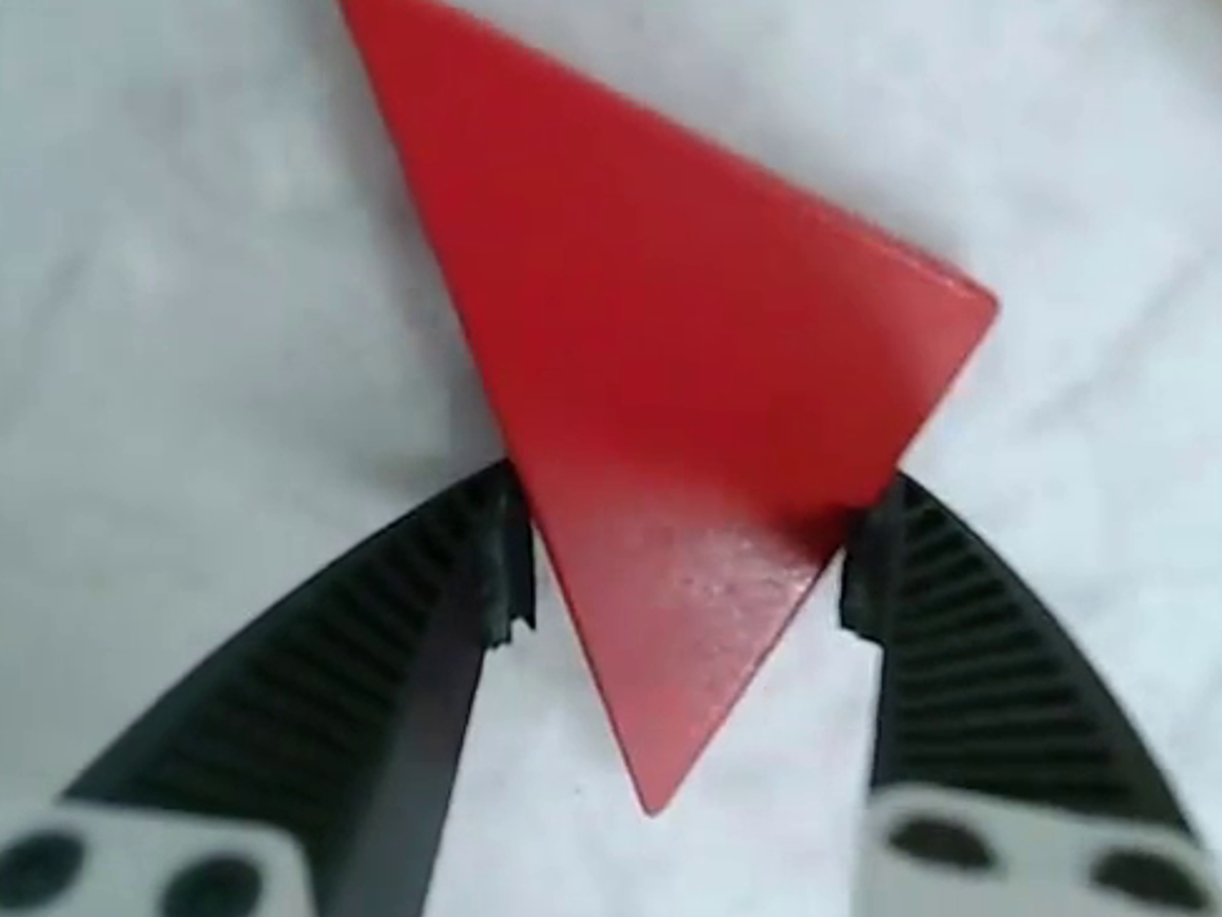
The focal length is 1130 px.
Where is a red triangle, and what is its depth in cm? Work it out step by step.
Location: (717, 359)
Edge pixels: (487, 386), (883, 236)
Apparent size = sqrt((883 - 487)^2 + (386 - 236)^2) = 423 px
Real size: about 4.4 cm
Depth = focal length * real size / apparent size = 1130 * 4.4 / 423 = 11.8 cm
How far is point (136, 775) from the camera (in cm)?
8.3
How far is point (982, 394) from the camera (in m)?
0.13
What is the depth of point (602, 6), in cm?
11.3
